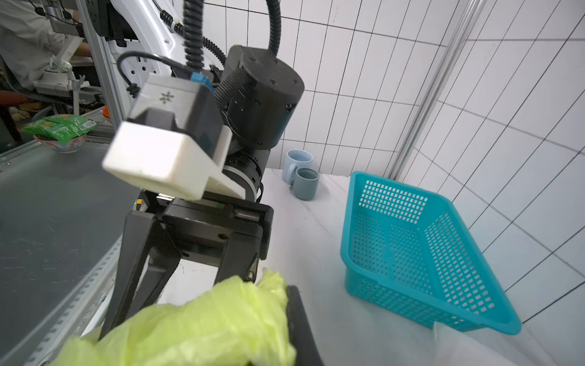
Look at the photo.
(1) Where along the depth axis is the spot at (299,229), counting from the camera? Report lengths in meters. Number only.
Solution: 0.53
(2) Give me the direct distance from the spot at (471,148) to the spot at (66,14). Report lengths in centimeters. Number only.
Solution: 132
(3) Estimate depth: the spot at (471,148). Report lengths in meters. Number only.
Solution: 0.55
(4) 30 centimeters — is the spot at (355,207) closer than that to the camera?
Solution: no
